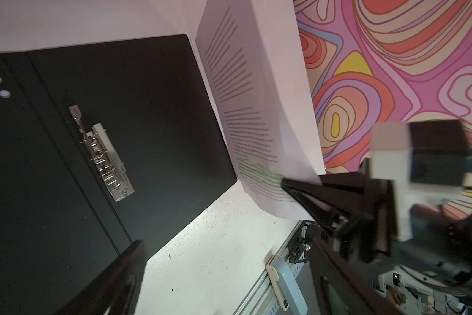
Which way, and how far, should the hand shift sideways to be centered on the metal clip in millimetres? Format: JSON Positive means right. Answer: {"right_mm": -167}
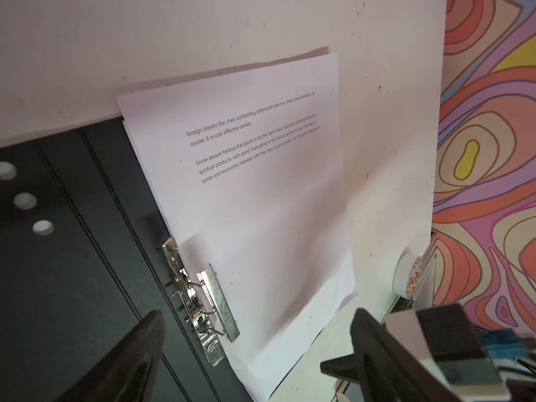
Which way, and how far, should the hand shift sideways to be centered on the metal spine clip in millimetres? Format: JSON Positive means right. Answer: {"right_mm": -44}
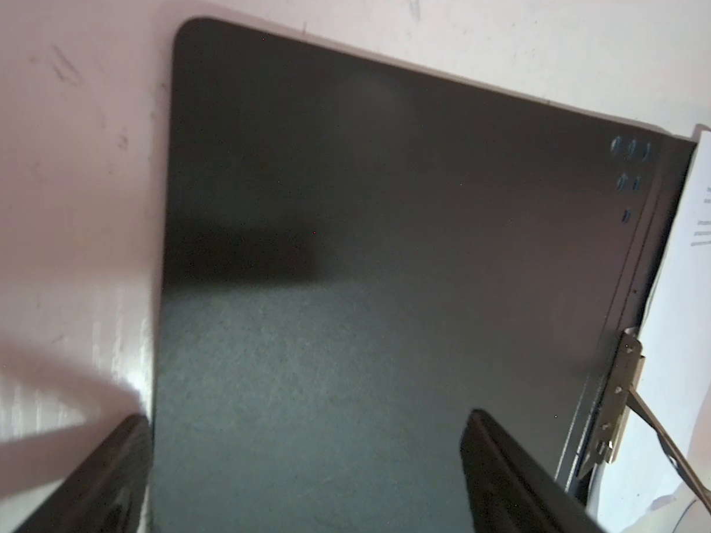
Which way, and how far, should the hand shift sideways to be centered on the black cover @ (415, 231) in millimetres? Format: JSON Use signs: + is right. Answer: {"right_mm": 38}
